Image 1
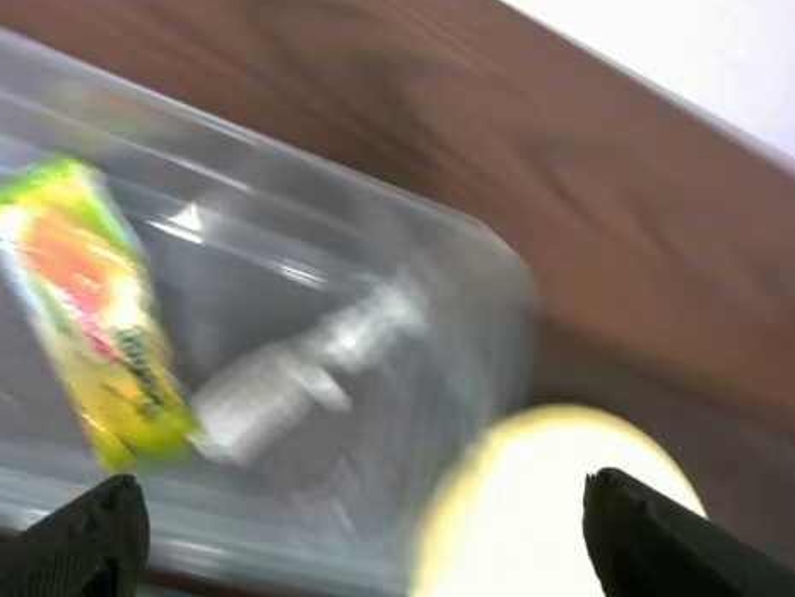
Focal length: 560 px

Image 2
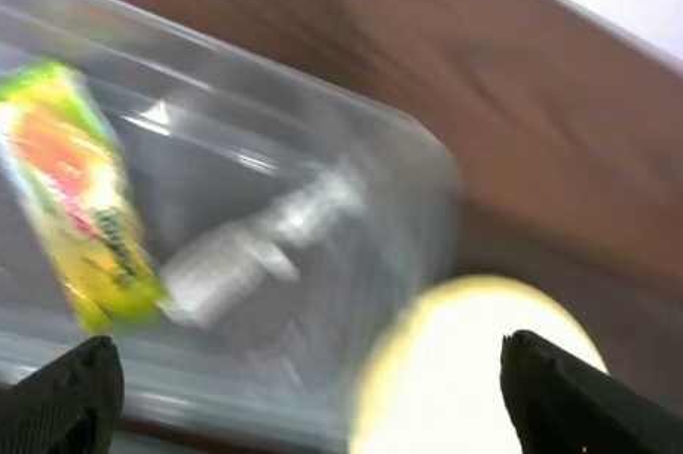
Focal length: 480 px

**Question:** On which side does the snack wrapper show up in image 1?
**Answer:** left

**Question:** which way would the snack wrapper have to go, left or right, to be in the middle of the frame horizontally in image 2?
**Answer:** right

